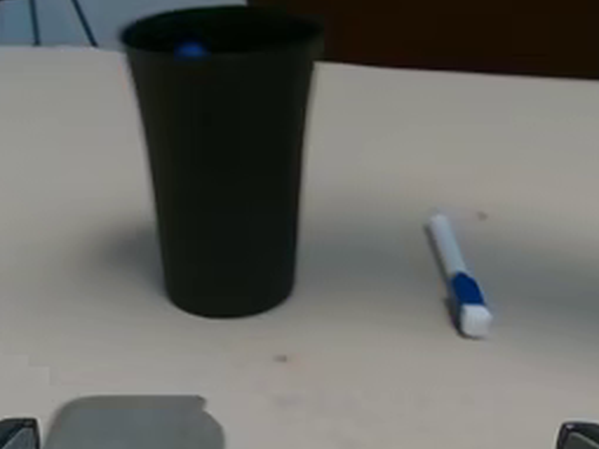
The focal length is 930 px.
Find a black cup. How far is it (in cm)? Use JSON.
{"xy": [219, 71], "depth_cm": 33.1}
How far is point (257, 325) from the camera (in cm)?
39.4
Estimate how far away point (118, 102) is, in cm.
66.5
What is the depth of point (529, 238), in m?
0.45
